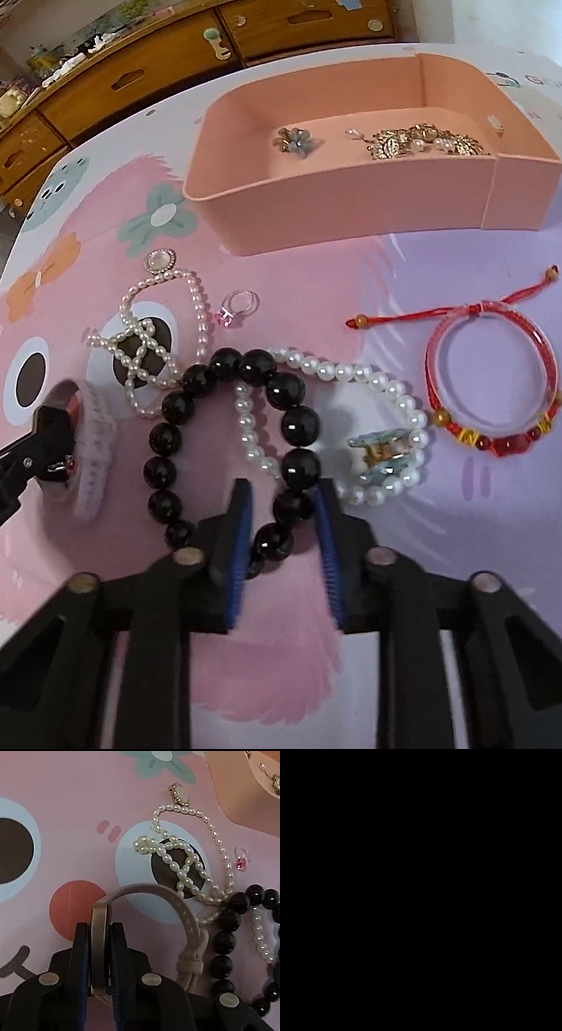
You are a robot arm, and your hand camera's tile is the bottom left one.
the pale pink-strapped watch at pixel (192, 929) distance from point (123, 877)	5 cm
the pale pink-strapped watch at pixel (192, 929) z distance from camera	14 cm
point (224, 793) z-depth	19 cm
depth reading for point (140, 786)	17 cm
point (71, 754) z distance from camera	16 cm
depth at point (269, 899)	17 cm
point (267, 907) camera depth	17 cm
